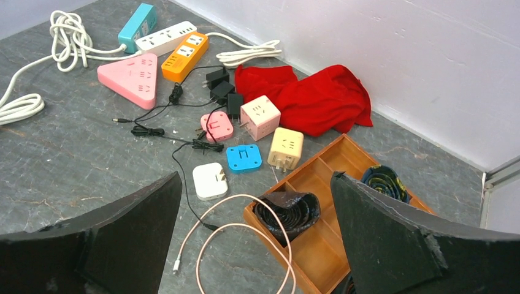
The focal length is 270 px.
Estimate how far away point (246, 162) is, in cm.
50.8
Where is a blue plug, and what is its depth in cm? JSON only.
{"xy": [244, 157], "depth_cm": 51.3}
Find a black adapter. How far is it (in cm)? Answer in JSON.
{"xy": [235, 98], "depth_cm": 56.7}
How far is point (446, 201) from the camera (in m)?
0.535
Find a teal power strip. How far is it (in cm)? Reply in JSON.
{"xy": [141, 24], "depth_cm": 65.5}
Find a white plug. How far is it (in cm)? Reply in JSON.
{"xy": [210, 180], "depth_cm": 47.8}
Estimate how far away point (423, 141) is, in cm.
62.0
